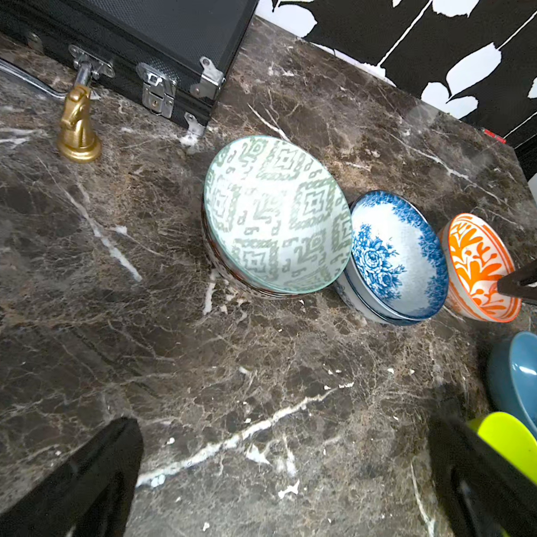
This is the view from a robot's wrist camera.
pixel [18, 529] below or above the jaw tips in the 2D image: below
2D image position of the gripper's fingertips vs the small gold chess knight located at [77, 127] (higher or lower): lower
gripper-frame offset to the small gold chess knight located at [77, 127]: 14.8cm left / 7.0cm up / 17.1cm forward
